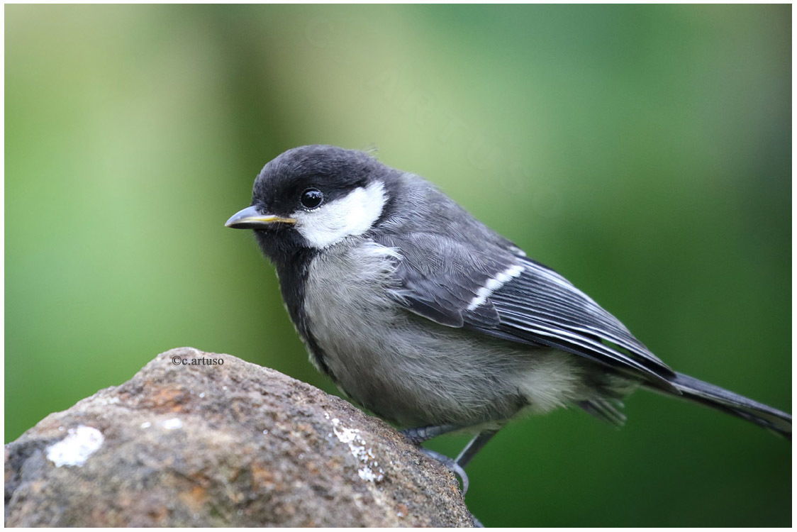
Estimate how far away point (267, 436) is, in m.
2.447
